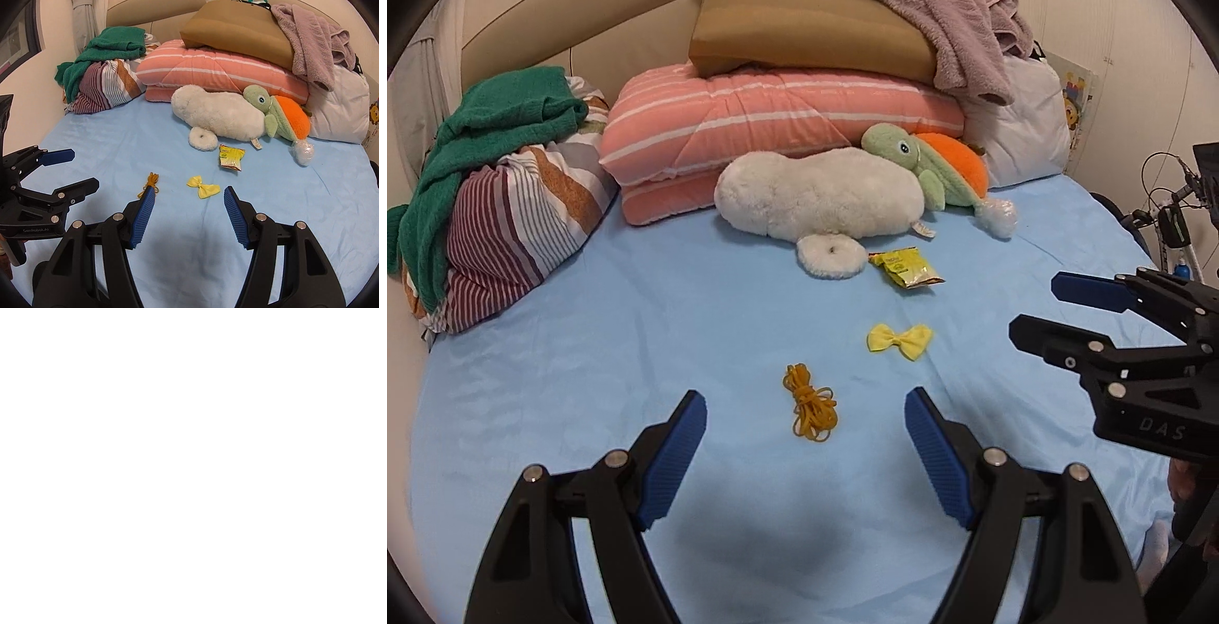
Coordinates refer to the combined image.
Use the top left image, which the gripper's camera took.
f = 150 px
If you measured straight from the wrapper seen at (230, 158) to the plastic ball seen at (303, 152) with a ruler, what would you get?
20.7 centimetres

Can you tell me which is farther away, point (212, 83) or the plastic ball seen at (303, 152)?
Point (212, 83)

Can you tell how far the bow seen at (203, 187) is from the camera?
30.0 centimetres

How far does the wrapper seen at (230, 158) lie from the point of view of this shot?
31.8 centimetres

depth from camera for point (111, 98)
53.2 centimetres

Is the camera more than 50 centimetres away from point (272, 178)? Return a boolean.
False

Point (92, 154) is how far from the camera?
40.1 centimetres

